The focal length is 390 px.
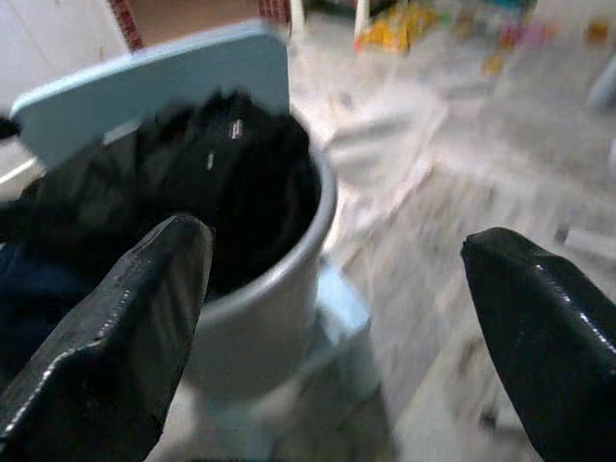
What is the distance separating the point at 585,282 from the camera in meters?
0.068

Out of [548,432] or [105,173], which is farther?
[105,173]

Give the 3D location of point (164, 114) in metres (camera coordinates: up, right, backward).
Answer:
(0.114, -0.142, -0.371)

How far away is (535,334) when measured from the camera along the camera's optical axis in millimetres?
71

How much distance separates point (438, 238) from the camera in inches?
40.50

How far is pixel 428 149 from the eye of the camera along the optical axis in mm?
1246

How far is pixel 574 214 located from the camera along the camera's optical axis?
103.8cm

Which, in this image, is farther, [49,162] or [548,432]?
[49,162]

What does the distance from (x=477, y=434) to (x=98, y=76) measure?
0.872 m

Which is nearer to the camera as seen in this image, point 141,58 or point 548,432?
point 548,432

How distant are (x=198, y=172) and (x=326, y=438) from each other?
65.2 centimetres

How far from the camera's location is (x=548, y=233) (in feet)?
3.301

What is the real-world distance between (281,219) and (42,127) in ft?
1.158

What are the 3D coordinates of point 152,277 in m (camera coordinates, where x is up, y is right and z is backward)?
(-0.008, -0.028, -0.068)

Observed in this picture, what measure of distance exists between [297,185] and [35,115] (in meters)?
0.352

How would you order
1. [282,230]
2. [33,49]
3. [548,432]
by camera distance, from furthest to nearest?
[33,49] → [282,230] → [548,432]

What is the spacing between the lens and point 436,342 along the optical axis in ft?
2.816

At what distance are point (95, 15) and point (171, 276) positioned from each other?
1541mm

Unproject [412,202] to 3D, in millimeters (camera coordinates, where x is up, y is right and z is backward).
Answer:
(83, 291, -1114)

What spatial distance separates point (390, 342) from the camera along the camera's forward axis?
34.19 inches

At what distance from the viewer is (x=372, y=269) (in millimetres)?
990

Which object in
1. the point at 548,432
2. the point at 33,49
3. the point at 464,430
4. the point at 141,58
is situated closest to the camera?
the point at 548,432

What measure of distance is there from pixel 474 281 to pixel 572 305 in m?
0.031
